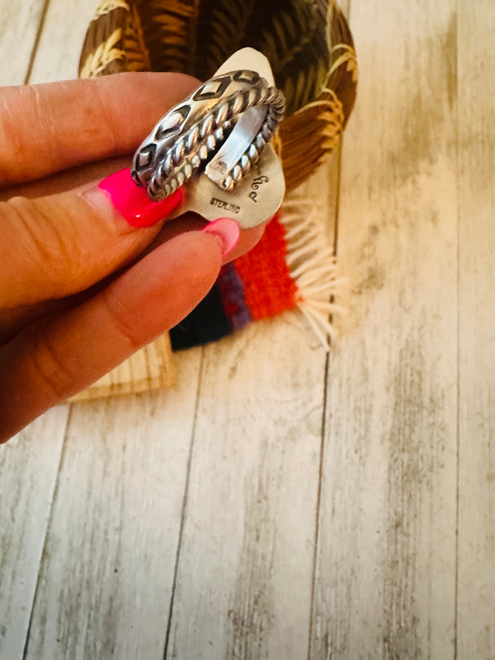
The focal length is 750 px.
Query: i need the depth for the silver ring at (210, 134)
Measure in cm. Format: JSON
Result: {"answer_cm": 10.5}
